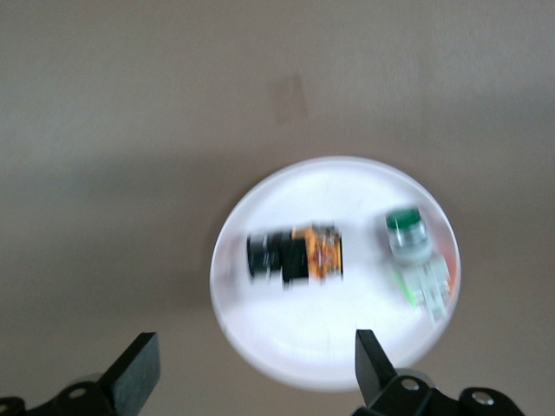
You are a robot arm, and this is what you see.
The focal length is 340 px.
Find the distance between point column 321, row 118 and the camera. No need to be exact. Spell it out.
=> Twenty-four centimetres.
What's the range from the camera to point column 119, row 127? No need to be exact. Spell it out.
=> Twenty-four centimetres.
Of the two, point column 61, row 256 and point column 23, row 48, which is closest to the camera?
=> Point column 23, row 48.
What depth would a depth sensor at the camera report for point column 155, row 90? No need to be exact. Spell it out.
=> Twenty-three centimetres.
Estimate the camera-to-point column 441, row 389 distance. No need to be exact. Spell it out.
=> Twenty-nine centimetres.
